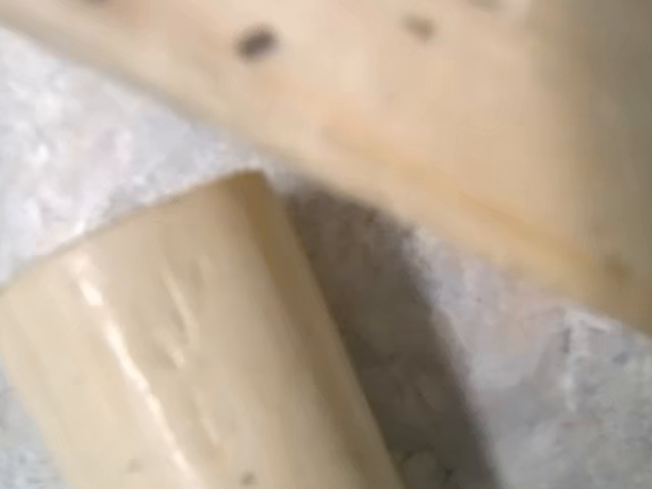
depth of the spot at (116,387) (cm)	6.7
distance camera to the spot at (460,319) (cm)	8.1
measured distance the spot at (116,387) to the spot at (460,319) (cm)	3.9
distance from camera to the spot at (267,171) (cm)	8.3
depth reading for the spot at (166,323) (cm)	6.6
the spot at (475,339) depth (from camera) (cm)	8.1
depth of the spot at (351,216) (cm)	8.2
